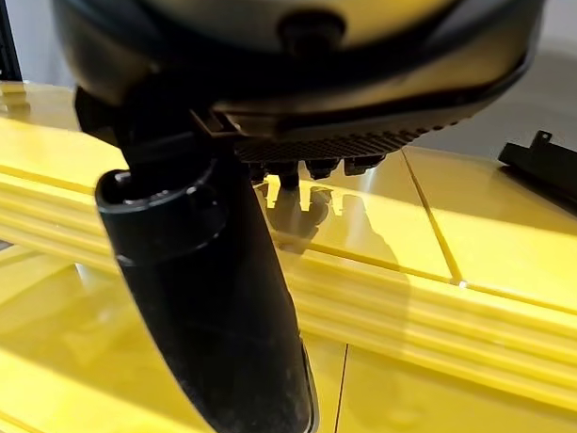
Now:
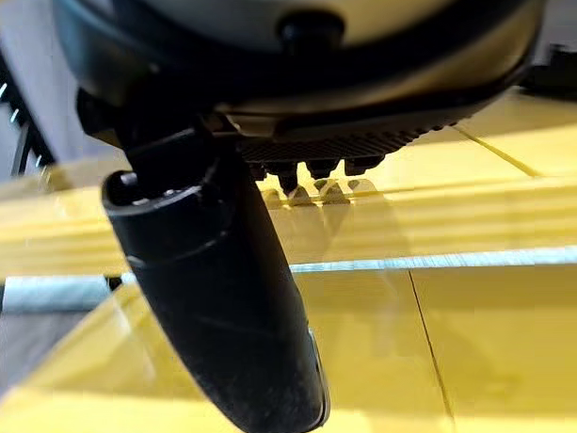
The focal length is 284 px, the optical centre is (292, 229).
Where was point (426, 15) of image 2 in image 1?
on the gripper
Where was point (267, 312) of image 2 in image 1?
on the gripper
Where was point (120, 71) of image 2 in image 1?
on the gripper
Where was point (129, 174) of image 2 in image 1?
on the gripper
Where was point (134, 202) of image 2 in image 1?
on the gripper
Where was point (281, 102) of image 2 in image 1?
on the gripper
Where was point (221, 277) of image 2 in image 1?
on the gripper
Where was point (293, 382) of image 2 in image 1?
on the gripper
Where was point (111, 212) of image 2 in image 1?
on the gripper
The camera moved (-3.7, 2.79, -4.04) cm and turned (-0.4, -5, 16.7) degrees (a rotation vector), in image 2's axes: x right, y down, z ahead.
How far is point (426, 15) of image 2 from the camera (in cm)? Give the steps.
Same point in image 1: it moves with the camera, so can't triangulate
Depth ≈ 4.3 cm
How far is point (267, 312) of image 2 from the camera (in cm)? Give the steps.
Same point in image 1: it moves with the camera, so can't triangulate
Depth ≈ 7.3 cm
